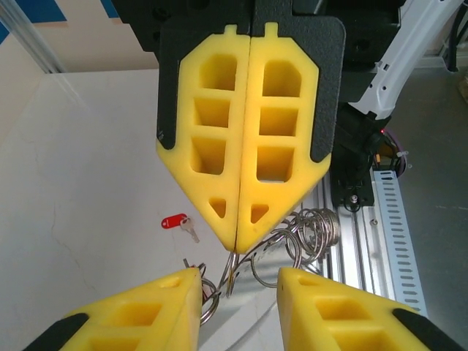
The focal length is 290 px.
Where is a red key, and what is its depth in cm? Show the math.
Location: (171, 222)
Edges: (162, 225), (187, 216)
Size in pixels = √((187 - 162)² + (225 - 216)²) = 27 px
Real size ≈ 5.0 cm
Distance = focal length · real size / size in pixels = 290 · 5.0 / 27 = 53.7 cm
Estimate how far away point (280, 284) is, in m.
0.087
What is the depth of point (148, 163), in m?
0.606
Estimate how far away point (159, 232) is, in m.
0.523
